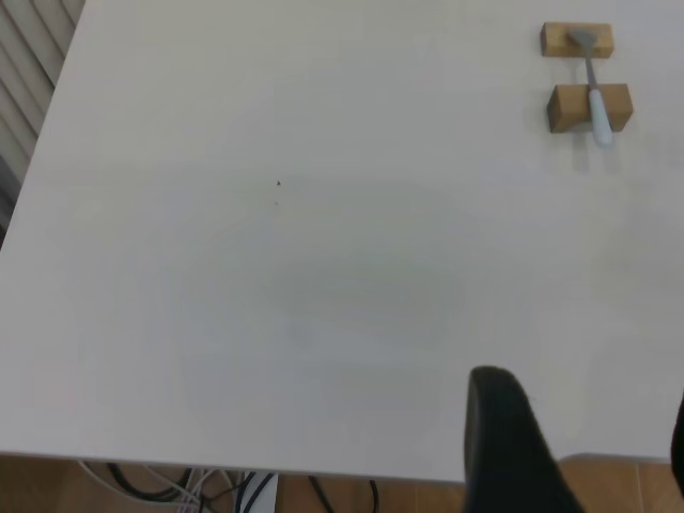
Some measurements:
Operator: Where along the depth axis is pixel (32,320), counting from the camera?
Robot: The distance between the lens and pixel (32,320) is 0.519 meters.
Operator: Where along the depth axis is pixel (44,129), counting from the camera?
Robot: The distance between the lens and pixel (44,129) is 0.600 meters.
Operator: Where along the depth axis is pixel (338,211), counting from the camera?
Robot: The distance between the lens and pixel (338,211) is 0.553 meters.
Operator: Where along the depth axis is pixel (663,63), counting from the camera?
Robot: The distance between the lens and pixel (663,63) is 0.609 meters.
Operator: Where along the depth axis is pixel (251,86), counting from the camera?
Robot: The distance between the lens and pixel (251,86) is 0.613 meters.
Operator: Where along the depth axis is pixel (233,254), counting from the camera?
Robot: The distance between the lens and pixel (233,254) is 0.538 meters.
